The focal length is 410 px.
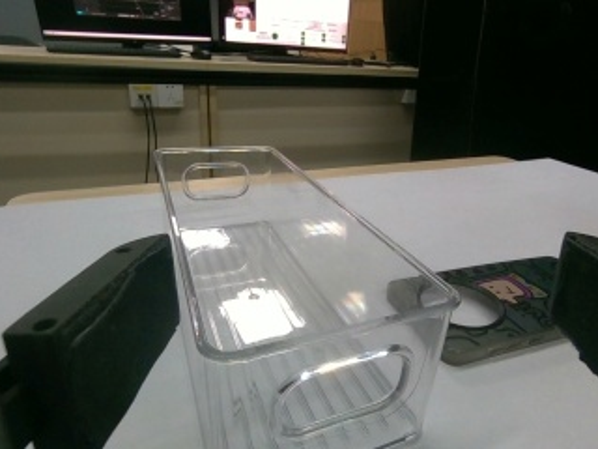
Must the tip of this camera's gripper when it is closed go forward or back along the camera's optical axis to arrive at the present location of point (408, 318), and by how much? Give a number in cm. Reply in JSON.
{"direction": "forward", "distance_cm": 3.1}

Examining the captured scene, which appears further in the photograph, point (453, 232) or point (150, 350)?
point (453, 232)

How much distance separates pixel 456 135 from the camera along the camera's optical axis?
1.57 meters

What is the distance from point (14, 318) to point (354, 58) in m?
1.97

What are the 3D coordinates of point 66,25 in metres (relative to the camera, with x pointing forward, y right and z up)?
(1.498, -0.832, 0.715)

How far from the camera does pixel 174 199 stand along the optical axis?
0.35 metres

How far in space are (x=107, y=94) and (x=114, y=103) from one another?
1.36 inches

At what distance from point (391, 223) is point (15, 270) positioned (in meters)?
0.32

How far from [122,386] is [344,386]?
152 millimetres

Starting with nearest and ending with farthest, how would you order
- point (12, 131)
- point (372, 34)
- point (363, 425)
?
point (363, 425)
point (12, 131)
point (372, 34)

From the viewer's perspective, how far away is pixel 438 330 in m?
0.15

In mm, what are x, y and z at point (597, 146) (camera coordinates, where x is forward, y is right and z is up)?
(1283, 994, 259)

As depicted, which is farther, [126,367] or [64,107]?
[64,107]

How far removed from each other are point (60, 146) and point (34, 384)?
148.1cm

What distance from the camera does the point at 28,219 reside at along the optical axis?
385 millimetres

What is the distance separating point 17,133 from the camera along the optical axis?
49.80 inches

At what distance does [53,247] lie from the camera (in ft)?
1.12

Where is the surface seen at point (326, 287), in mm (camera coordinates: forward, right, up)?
(275, 19, -42)

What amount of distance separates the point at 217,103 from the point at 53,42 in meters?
0.61

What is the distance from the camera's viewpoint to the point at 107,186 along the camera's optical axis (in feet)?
4.70

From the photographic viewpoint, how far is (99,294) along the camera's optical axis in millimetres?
69

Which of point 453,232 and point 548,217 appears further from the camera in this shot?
point 548,217

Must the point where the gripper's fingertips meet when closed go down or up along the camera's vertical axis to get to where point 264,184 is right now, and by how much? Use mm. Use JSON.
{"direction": "up", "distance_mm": 43}

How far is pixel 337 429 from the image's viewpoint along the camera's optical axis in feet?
0.52

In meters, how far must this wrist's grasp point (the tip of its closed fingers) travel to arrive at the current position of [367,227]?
0.10

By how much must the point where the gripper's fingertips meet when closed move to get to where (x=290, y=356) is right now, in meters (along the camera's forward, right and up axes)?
(0.019, -0.019, -0.035)

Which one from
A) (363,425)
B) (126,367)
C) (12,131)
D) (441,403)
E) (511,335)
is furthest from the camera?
(12,131)
